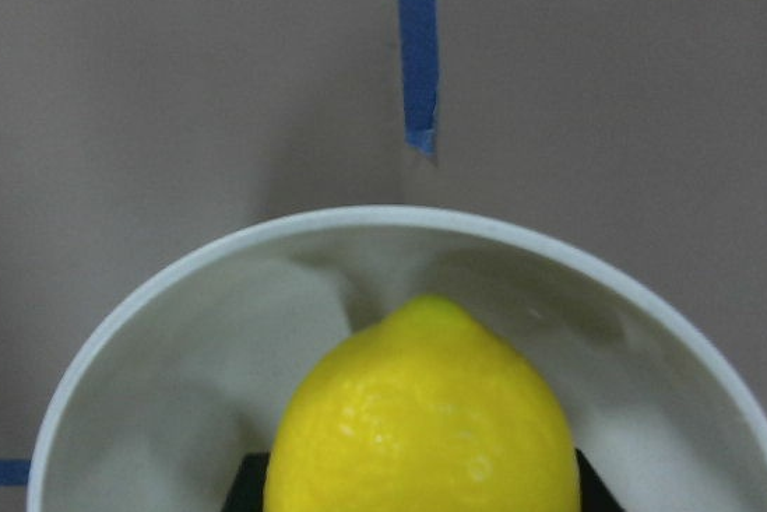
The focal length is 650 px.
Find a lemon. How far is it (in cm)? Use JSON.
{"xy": [422, 463], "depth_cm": 12.2}
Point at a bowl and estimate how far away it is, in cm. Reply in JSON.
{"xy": [180, 384], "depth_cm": 16.5}
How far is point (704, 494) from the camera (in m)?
0.15
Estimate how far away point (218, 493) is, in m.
0.18
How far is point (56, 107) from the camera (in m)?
0.19
